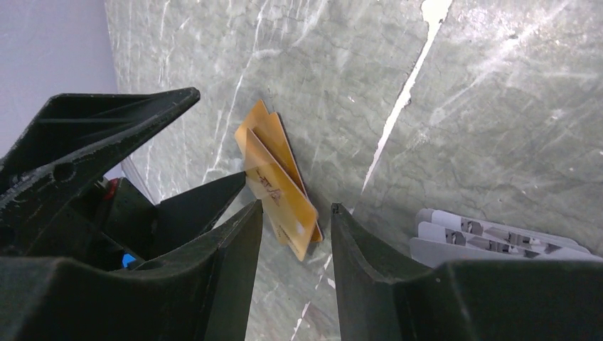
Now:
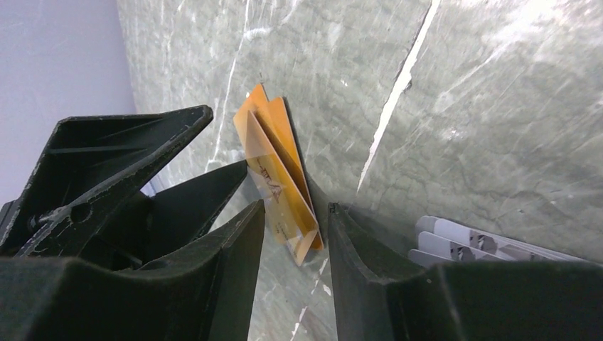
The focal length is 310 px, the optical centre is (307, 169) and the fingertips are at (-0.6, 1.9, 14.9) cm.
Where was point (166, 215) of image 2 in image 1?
[169, 221]
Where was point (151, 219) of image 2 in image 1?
[156, 225]
